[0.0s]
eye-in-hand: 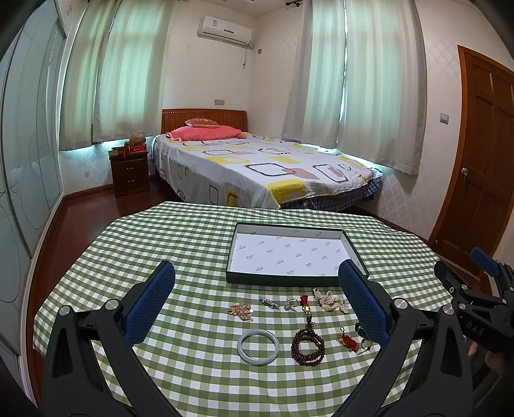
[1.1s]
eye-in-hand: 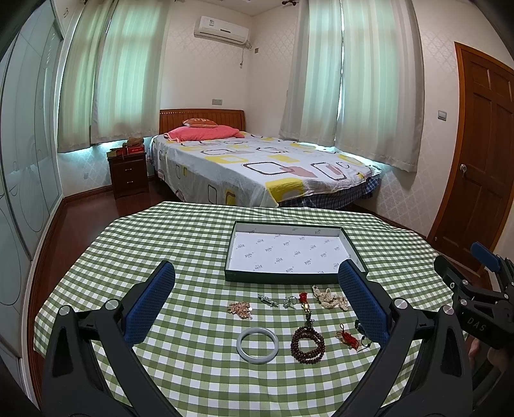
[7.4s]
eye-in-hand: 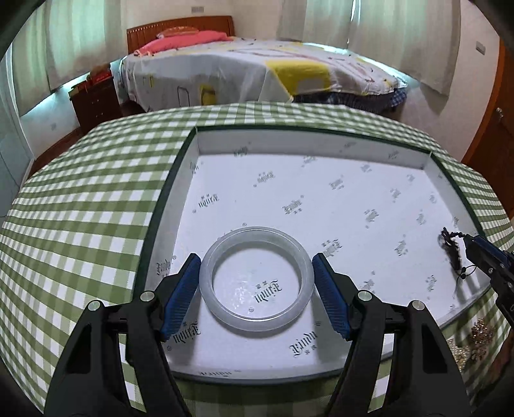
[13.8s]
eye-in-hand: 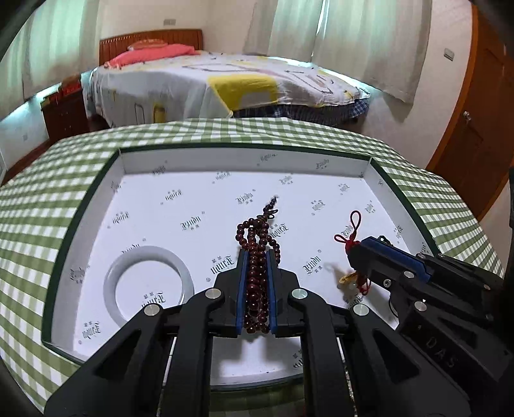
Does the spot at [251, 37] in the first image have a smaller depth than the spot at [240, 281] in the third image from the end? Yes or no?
No
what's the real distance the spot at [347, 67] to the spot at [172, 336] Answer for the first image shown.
About 2.36 metres
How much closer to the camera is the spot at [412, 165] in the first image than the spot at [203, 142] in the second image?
0.64 metres
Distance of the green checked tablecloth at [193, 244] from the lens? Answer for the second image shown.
About 0.51 metres
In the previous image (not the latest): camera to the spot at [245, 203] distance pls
About 0.17 metres
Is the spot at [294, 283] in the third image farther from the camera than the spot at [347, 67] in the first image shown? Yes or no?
No
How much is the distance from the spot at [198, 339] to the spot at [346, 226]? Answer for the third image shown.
About 0.14 metres
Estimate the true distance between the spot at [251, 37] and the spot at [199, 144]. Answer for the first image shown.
About 2.25 metres
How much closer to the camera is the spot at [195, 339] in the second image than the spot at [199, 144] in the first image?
1.47 metres
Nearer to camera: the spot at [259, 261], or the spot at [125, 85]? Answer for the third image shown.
The spot at [259, 261]
